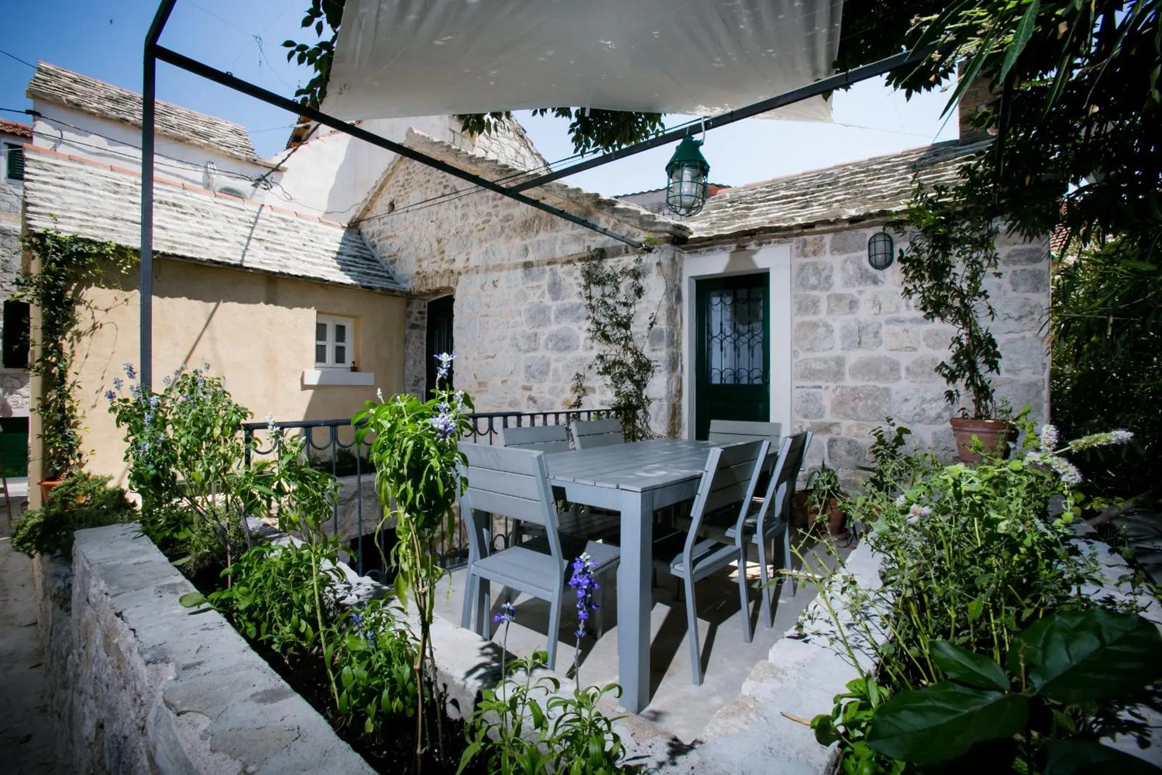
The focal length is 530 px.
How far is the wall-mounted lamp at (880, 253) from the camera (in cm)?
441.0
